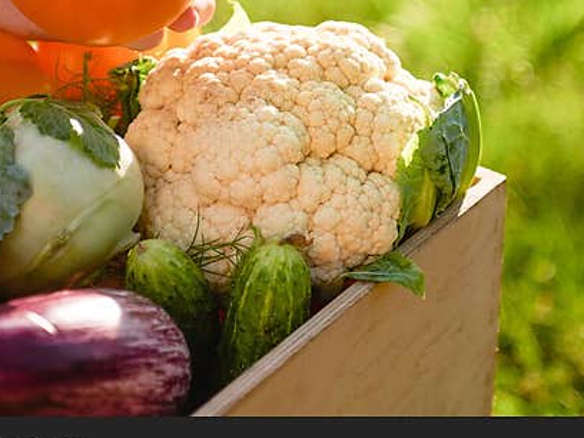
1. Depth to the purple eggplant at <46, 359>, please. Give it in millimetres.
715
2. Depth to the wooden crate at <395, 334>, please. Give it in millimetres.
850
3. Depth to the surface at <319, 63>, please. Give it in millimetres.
881
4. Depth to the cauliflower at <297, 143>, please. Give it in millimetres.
851
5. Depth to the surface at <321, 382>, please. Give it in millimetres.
803
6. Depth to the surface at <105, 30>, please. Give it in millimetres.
870
